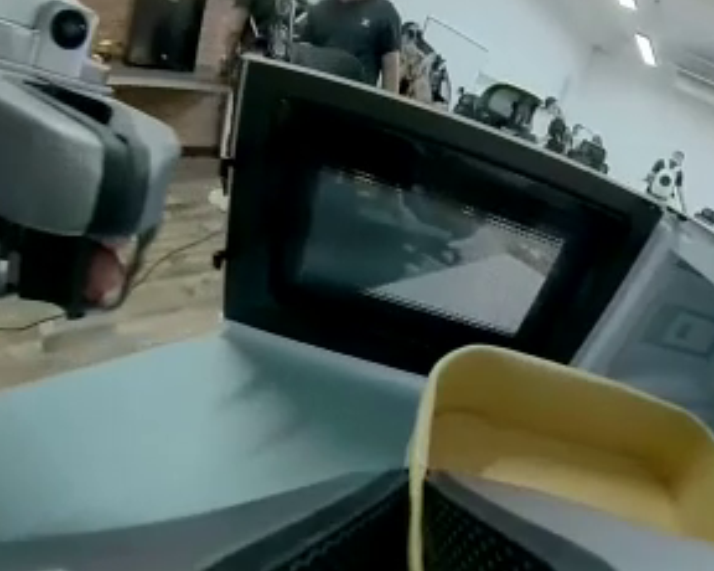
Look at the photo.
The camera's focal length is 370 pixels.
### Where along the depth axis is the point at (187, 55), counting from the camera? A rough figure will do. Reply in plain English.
Approximately 2.23 metres.

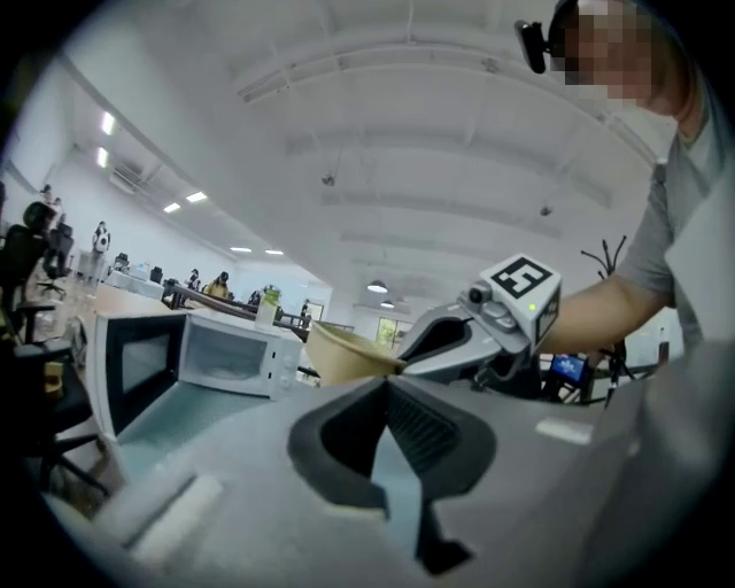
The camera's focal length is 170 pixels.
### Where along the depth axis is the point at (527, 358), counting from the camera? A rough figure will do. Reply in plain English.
Approximately 0.14 metres.

